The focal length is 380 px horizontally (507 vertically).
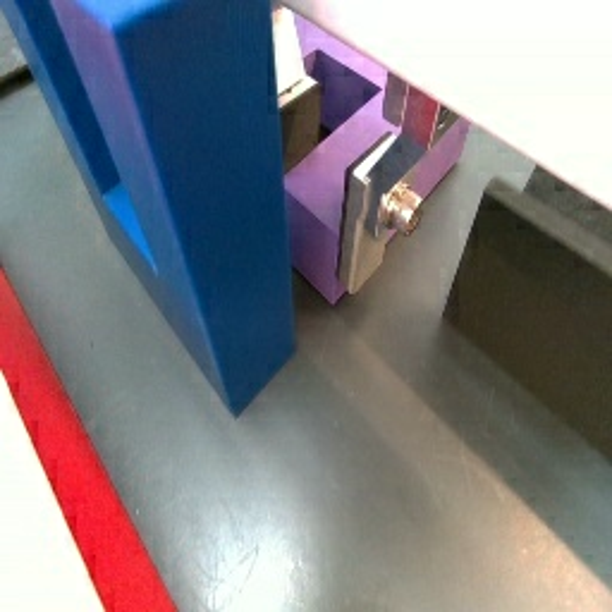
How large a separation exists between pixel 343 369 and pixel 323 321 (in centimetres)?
1.8

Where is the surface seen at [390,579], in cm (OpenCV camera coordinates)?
(2.7, 5.9, 10.8)

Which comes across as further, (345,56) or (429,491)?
(345,56)

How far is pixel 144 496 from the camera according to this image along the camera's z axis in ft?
0.40

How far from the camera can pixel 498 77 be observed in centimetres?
6.1

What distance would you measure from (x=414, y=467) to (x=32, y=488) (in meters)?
0.10

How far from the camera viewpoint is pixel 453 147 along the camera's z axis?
18.1cm

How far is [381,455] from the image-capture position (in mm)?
125

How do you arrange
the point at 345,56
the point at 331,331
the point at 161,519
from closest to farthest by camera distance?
the point at 161,519 < the point at 331,331 < the point at 345,56

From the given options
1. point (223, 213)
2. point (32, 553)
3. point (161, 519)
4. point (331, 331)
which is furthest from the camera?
point (331, 331)

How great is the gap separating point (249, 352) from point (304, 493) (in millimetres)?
38

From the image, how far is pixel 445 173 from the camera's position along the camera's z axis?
0.19 m

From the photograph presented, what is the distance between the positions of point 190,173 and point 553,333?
111 millimetres

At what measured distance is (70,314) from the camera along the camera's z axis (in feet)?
0.52

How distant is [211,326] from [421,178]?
0.12 meters

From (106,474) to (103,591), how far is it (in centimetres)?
6.4

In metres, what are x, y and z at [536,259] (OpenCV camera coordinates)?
(0.069, -0.011, 0.108)

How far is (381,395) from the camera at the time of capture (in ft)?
0.44

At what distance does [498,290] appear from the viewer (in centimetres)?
12.3

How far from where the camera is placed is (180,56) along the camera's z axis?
6.2 centimetres

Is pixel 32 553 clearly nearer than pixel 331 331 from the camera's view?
Yes

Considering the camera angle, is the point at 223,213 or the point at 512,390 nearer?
the point at 223,213

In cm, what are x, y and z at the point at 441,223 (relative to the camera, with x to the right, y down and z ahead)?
(6.6, -3.0, 17.4)
